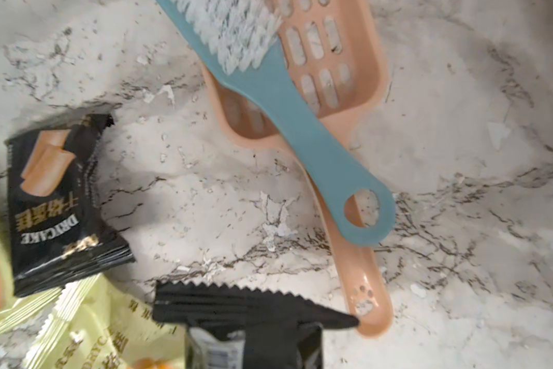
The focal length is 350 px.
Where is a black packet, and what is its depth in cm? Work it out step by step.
Position in the image: (64, 244)
Opposite edges: (51, 124), (74, 280)
Apparent size = √((74 − 51)² + (280 − 124)²) = 158 px
Physical size ≈ 6.9 cm
Distance = focal length × physical size ÷ apparent size = 350 × 6.9 ÷ 158 = 15.3 cm
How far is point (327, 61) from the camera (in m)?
0.191
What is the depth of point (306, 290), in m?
0.189
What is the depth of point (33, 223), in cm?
15.1
